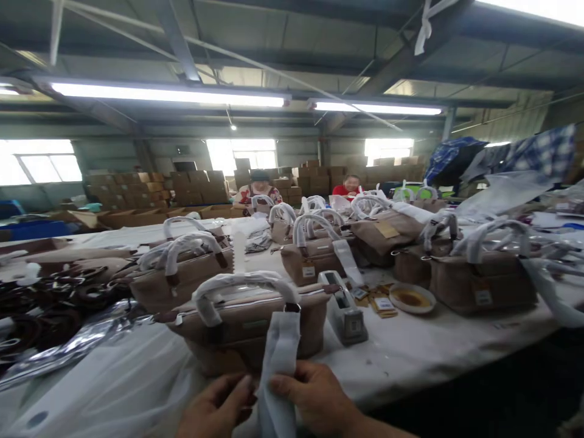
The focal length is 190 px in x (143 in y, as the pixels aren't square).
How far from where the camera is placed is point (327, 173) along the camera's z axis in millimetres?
7117

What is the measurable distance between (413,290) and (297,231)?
1.417 feet

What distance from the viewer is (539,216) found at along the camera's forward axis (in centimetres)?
113.0

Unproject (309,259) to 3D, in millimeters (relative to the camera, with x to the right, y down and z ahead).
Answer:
(59, 183, 636)

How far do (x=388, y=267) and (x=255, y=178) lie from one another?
1.530 m

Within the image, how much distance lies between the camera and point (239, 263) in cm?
29.7

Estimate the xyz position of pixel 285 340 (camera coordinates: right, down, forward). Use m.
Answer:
(-0.010, 0.253, 0.296)

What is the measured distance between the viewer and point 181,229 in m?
0.954

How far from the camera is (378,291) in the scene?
1.910ft

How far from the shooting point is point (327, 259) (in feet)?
2.166

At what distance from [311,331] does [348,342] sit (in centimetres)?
13.3

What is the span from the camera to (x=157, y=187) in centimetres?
665.6

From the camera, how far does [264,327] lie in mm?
342

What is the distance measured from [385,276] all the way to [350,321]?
332 millimetres

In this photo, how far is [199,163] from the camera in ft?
23.014

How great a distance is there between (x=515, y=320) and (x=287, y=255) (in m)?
0.637

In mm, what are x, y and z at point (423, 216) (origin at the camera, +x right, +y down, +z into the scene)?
(424, -11, 587)
